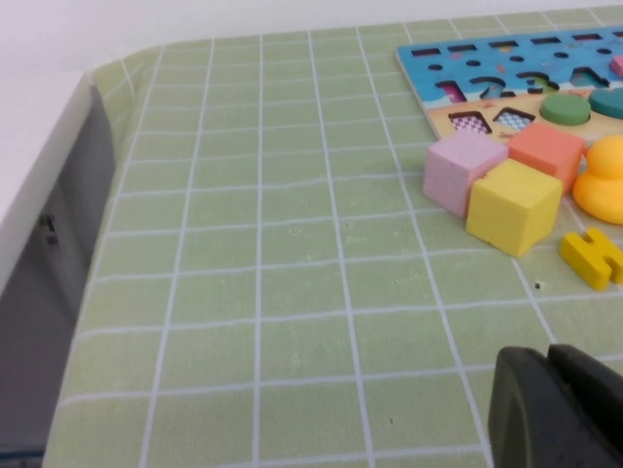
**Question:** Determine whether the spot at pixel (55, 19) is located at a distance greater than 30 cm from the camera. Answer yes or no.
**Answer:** Yes

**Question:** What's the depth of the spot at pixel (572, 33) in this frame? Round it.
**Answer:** 60 cm

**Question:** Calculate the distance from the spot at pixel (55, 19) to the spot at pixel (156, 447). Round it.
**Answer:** 52 cm

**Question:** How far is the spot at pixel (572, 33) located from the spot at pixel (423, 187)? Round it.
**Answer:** 32 cm

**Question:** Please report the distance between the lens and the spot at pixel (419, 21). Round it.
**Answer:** 64 cm

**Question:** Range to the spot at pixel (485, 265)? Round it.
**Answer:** 34 cm

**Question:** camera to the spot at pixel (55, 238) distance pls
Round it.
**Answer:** 63 cm

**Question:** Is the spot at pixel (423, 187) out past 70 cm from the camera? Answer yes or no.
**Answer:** No

